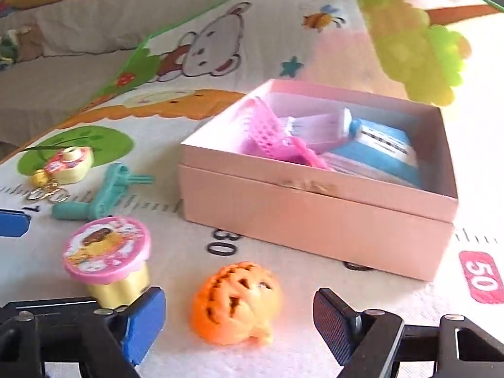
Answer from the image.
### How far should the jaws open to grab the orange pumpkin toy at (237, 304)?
~0.051 metres

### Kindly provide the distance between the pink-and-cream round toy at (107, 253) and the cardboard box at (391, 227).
~0.176 metres

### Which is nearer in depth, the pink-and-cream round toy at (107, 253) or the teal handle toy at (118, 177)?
the pink-and-cream round toy

